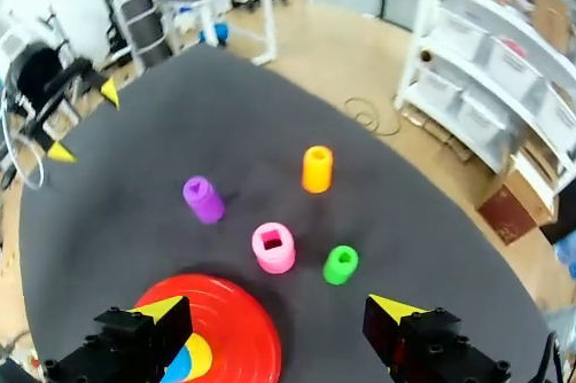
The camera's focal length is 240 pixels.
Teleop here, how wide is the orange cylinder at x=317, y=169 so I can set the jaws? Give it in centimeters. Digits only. 3.3
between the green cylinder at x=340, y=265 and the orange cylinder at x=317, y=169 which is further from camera orange cylinder
